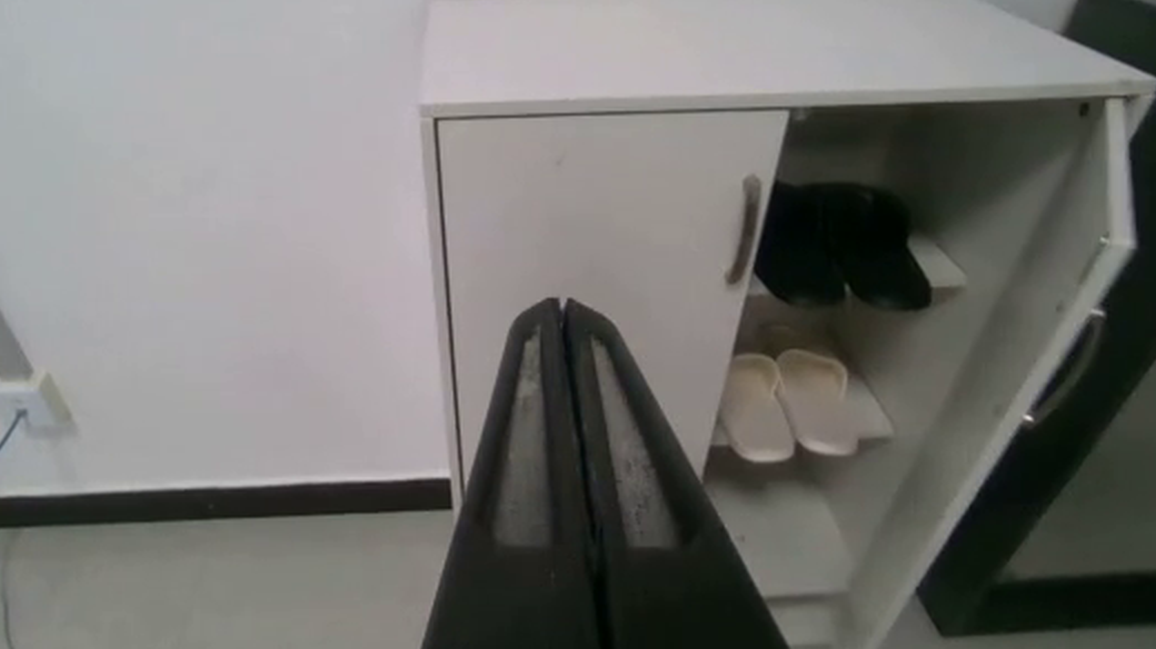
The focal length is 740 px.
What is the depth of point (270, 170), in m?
0.777
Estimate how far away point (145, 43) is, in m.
0.690
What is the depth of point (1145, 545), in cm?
89.3
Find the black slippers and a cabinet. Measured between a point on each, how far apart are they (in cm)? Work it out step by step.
Black slippers: pixel (839, 241), depth: about 70.3 cm
Cabinet: pixel (750, 47), depth: about 53.4 cm
Offset in the image plane: about 18.2 cm
Depth offset = 70.3 - 53.4 = 16.9 cm
Straight-line distance = sqrt(offset in the image plane^2 + depth offset^2) = sqrt(18.2^2 + 16.9^2) = 24.8 cm
